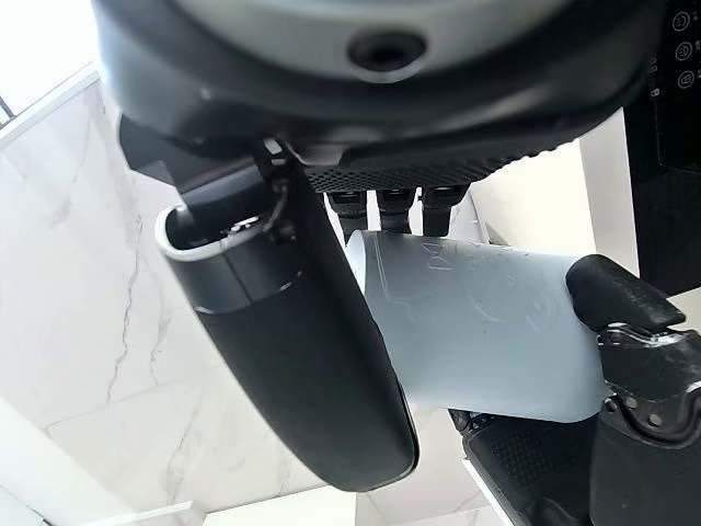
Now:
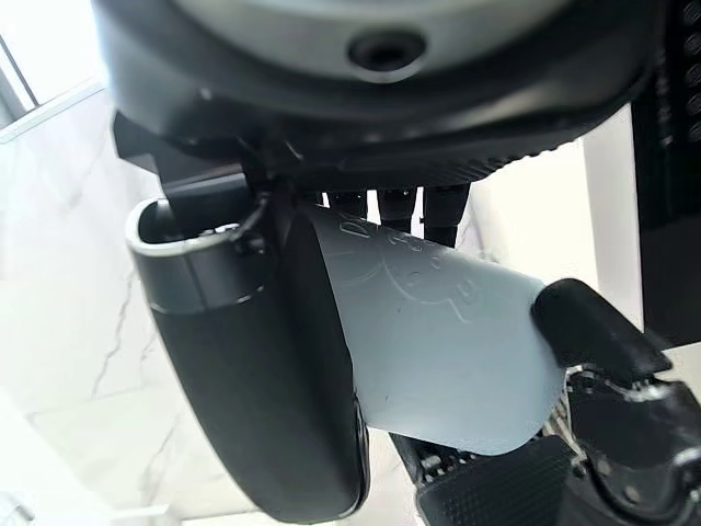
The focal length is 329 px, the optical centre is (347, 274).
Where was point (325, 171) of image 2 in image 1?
on the gripper
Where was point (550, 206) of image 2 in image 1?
[542, 169]
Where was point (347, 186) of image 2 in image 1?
on the gripper
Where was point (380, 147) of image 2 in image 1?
on the gripper
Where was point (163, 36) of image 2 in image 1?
on the gripper
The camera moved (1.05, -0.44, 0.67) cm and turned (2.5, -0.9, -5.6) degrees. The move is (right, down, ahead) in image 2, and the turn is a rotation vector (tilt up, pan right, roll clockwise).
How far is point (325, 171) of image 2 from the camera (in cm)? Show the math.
In image 1: it moves with the camera, so can't triangulate
Estimated depth ~ 6.1 cm
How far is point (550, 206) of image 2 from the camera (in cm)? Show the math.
In image 1: (542, 169)
Lens distortion: small
Corrected for the turn = (542, 169) rotated by (-2.5, 0.9, 5.6) degrees = (555, 203)
Disparity in x = 555 - 550 = 5 px, too small to triangulate
Estimated depth ~ 37.2 cm
